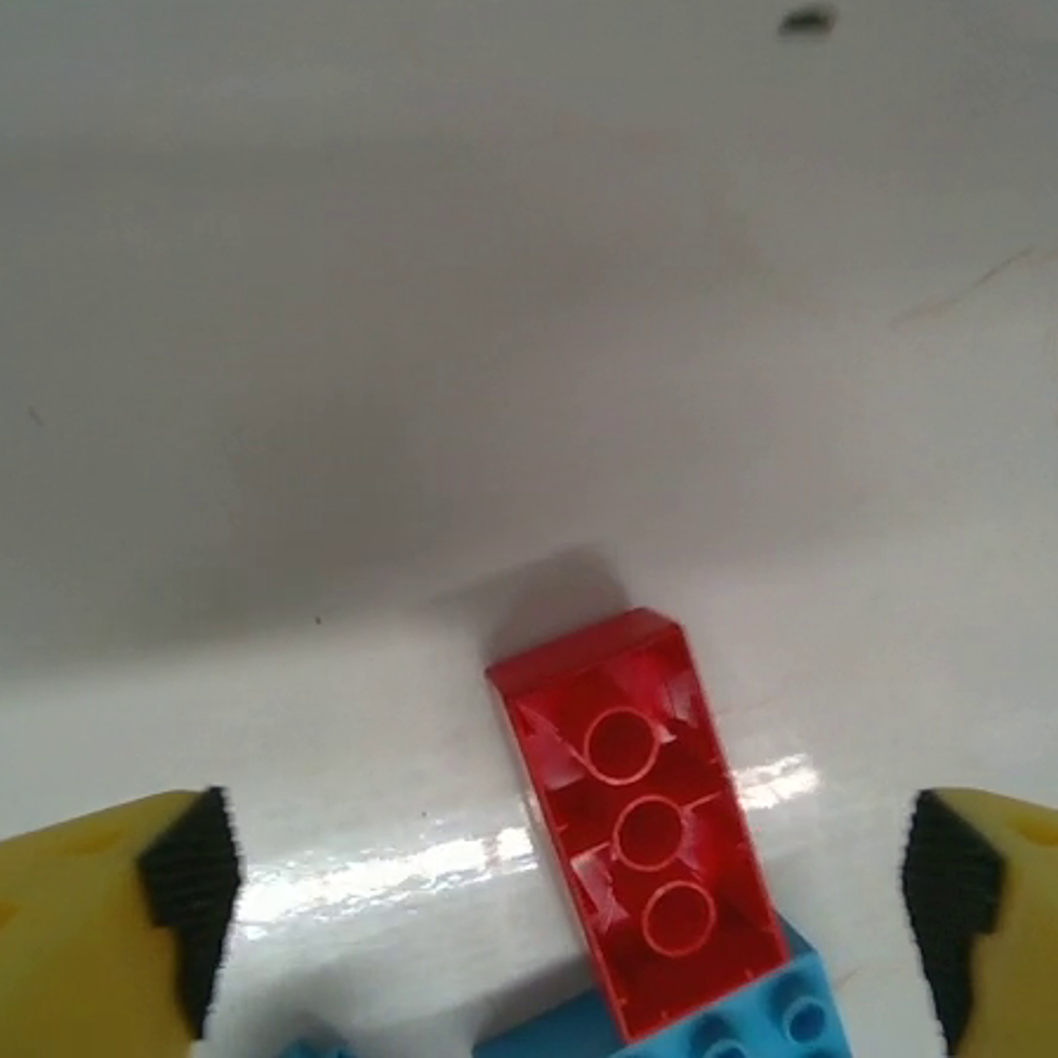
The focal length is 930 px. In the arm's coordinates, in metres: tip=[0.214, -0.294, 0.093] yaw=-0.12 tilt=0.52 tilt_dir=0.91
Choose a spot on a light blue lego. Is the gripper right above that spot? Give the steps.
Light blue lego: at (797, 1023)
Going straight down, the gripper lands at: (446, 686)
Error right in the image ≈ 0.059 m
Error up in the image ≈ -0.061 m
Image right, in the arm's axes = (cos(yaw), sin(yaw)) = (cos(-0.12), sin(-0.12)) = (0.993, -0.120)
Image up, in the arm's axes = (-sin(yaw), cos(yaw)) = (0.120, 0.993)
Move = error right × image right + error up × image up = 0.059 × (0.993, -0.120) + (-0.061) × (0.120, 0.993) = (0.051, -0.068) m
Goal = tip + move = (0.214, -0.294) + (0.051, -0.068) = (0.265, -0.362) m
Distance to move = √(0.051² + (-0.068)²) = 0.085 m
Lined up (within 0.02 m)? 0.085 ≥ 0.02, so no
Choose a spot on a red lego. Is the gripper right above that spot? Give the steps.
Red lego: at (644, 847)
Going straight down, the gripper lands at: (446, 686)
Error right in the image ≈ 0.029 m
Error up in the image ≈ -0.025 m
Image right, in the arm's axes = (cos(yaw), sin(yaw)) = (cos(-0.12), sin(-0.12)) = (0.993, -0.120)
Image up, in the arm's axes = (-sin(yaw), cos(yaw)) = (0.120, 0.993)
Move = error right × image right + error up × image up = 0.029 × (0.993, -0.120) + (-0.025) × (0.120, 0.993) = (0.026, -0.028) m
Goal = tip + move = (0.214, -0.294) + (0.026, -0.028) = (0.240, -0.322) m
Distance to move = √(0.026² + (-0.028)²) = 0.038 m
Lined up (within 0.02 m)? 0.038 ≥ 0.02, so no
